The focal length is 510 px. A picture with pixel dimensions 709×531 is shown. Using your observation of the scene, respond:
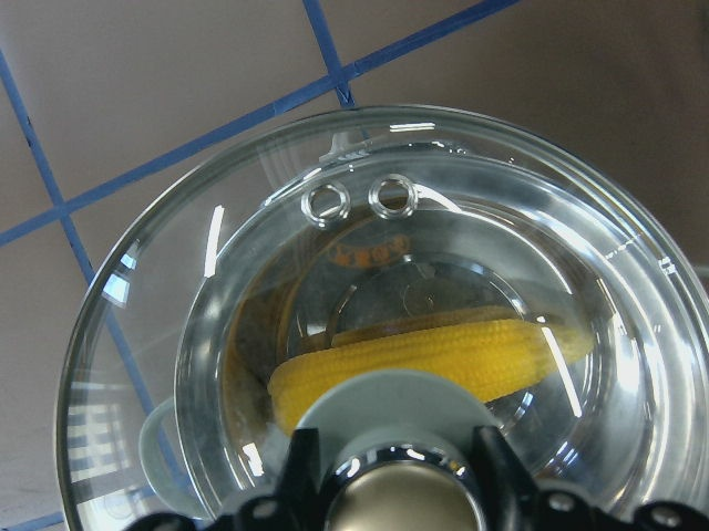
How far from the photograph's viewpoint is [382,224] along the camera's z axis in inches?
10.17

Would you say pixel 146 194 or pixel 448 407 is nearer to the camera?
pixel 448 407

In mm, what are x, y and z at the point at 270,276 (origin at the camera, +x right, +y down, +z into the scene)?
(-46, 7, 260)

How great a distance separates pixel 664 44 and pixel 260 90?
261mm

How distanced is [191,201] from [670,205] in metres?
0.288

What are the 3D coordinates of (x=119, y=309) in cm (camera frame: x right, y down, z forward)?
(-10.0, 1.9, 21.1)

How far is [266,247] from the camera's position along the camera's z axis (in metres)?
0.245

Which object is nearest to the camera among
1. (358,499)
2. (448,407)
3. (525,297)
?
(358,499)

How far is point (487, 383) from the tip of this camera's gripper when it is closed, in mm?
119

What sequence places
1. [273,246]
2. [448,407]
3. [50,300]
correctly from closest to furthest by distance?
[448,407]
[273,246]
[50,300]

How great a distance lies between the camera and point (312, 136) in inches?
8.24

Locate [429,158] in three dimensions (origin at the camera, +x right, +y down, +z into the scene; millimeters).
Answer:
(29, -45, 221)

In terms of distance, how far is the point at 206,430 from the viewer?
0.251 metres

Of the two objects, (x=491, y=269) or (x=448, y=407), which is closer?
(x=448, y=407)

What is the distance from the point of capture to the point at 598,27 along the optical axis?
0.316 meters

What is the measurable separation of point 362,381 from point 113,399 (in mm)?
125

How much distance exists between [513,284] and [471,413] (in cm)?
13.1

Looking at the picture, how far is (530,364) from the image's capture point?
0.263 m

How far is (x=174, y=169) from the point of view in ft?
1.250

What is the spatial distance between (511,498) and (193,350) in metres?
0.171

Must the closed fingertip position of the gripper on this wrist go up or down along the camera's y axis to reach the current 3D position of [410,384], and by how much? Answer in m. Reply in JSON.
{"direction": "up", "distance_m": 0.023}

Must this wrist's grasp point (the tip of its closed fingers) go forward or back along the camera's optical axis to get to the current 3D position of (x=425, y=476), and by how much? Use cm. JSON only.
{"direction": "back", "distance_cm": 3.2}

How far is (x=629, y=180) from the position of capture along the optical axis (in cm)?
32.5

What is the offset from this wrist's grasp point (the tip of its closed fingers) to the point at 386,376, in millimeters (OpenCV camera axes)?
(-3, -25, -2)

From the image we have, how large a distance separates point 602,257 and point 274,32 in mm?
264

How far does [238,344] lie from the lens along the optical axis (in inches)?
10.30
